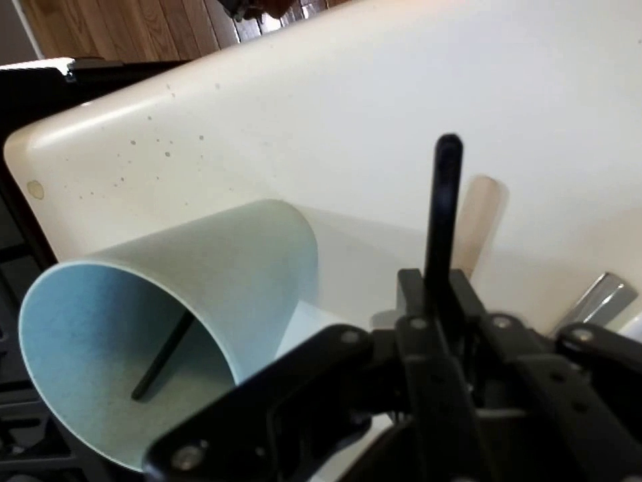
Operator: Is the black utensil seen at (x=445, y=194) more than 22cm from where the picture was taken? True or false?
Robot: false
Operator: Which of the surface at (x=337, y=254) and the surface at (x=94, y=448) is at the greater distance from the camera?
Robot: the surface at (x=337, y=254)
Operator: What is the distance between the camera and the surface at (x=317, y=343)?
Robot: 11.8cm
Operator: How far back from the lens is the surface at (x=137, y=229)?
Robot: 31.4cm
Operator: Say the depth of the surface at (x=578, y=155).
Robot: 21.6cm
